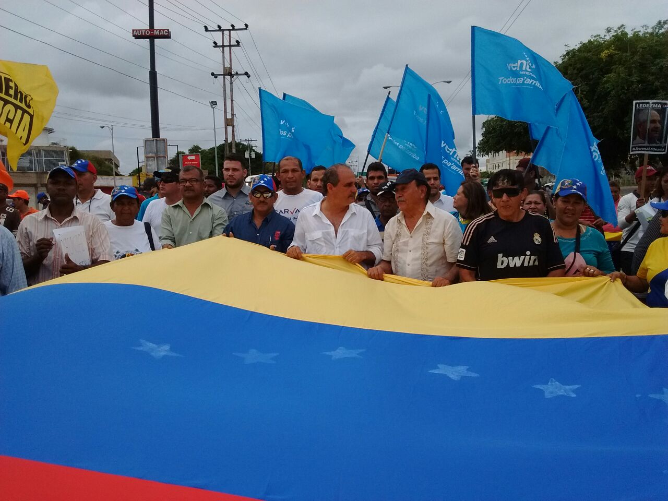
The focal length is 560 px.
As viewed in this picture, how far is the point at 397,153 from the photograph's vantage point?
28.5 feet

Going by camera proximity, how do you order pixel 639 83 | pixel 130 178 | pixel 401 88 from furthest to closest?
pixel 130 178 → pixel 639 83 → pixel 401 88

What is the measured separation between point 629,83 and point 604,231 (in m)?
21.4

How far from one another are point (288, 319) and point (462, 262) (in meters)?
1.42

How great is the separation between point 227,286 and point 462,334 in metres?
1.49

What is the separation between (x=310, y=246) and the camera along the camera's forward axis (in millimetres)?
4711

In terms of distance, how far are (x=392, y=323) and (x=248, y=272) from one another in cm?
104

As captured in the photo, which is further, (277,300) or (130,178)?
(130,178)

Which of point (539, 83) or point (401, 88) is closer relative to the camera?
point (539, 83)

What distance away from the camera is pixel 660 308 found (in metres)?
3.58

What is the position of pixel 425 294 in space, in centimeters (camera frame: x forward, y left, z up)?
(387, -63, -30)

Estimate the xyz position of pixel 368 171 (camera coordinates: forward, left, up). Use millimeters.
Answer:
(6543, -403, 918)

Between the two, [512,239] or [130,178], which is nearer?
[512,239]

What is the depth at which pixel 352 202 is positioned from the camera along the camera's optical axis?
4.69 meters

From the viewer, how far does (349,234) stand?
4645 mm

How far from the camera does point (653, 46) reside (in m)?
25.7

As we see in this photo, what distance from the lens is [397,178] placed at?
438cm

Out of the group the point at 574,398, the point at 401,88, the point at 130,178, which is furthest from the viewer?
the point at 130,178

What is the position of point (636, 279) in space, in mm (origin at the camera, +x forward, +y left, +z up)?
(4250, -2280, -222)

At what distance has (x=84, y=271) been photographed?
370cm

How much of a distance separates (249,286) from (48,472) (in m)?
1.54

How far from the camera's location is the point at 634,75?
25109mm

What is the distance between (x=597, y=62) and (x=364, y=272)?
27804 millimetres
